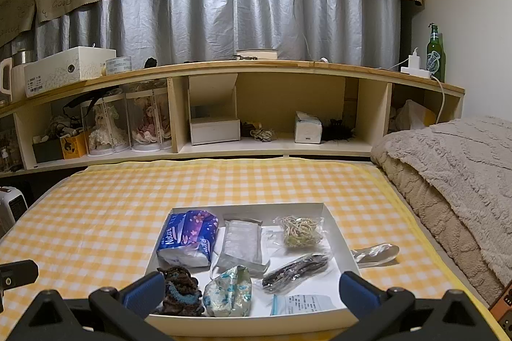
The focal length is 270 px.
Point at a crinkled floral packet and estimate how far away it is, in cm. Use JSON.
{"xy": [228, 292], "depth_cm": 34.5}
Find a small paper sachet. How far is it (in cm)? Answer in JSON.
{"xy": [303, 303], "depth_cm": 36.7}
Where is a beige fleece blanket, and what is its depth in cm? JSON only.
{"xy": [467, 187], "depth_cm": 44.1}
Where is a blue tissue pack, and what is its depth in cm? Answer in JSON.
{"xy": [190, 236], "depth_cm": 47.7}
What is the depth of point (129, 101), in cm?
86.9
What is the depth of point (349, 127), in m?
1.060
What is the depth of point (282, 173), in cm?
76.0
